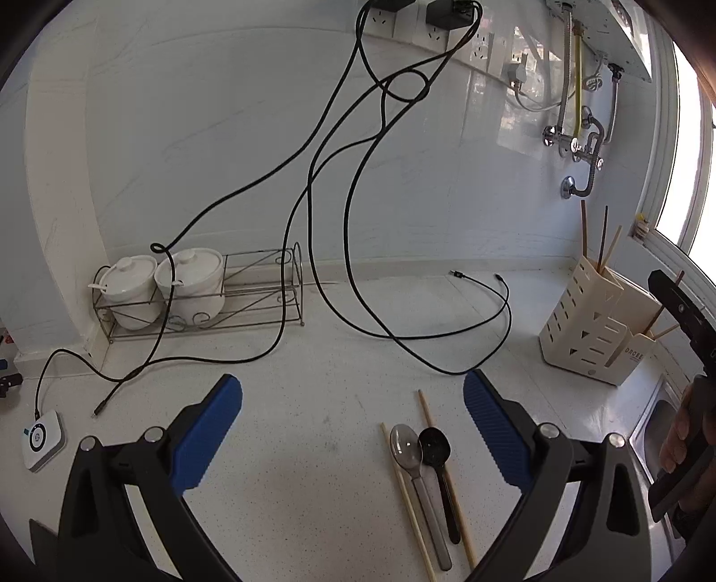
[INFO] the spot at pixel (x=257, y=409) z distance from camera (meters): 0.264
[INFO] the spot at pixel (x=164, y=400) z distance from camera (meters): 0.245
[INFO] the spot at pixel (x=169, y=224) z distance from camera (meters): 0.330
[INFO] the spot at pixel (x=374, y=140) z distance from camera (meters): 0.344
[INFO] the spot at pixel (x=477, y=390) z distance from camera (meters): 0.097
